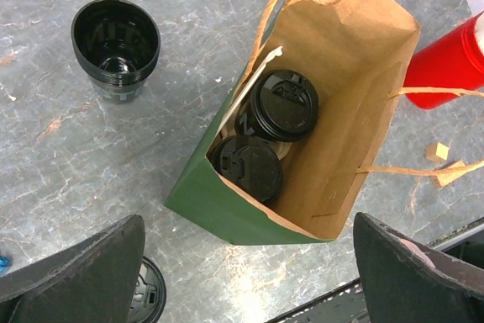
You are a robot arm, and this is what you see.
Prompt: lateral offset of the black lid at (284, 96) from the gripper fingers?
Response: right 4.3 cm

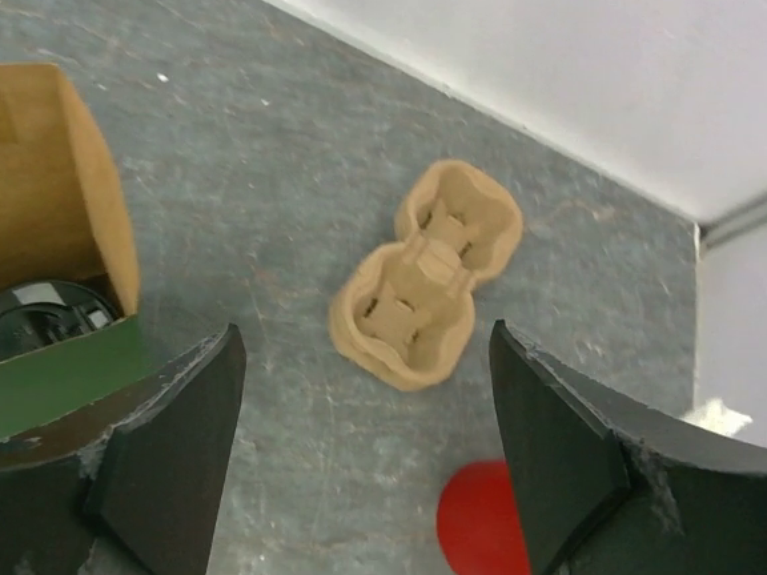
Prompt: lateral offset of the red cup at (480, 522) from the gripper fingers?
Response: right 8.0 cm

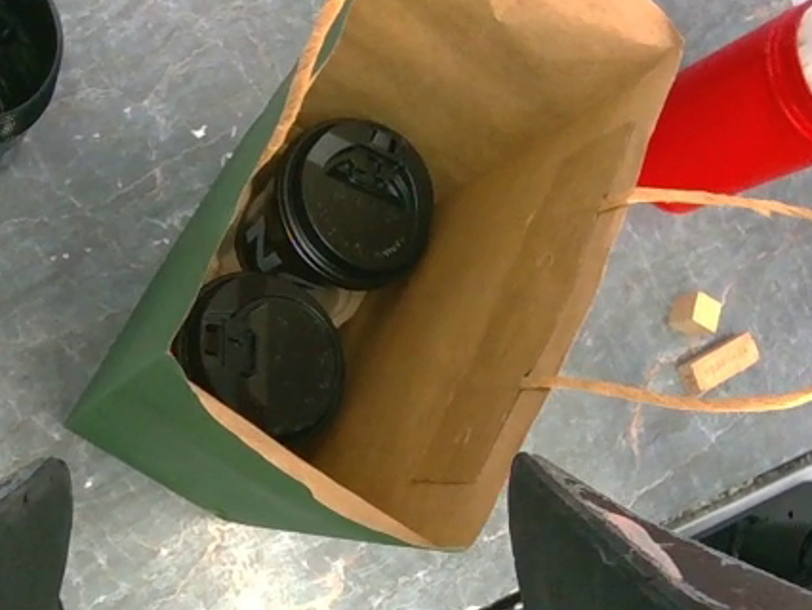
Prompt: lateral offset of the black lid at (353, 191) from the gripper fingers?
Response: right 3.2 cm

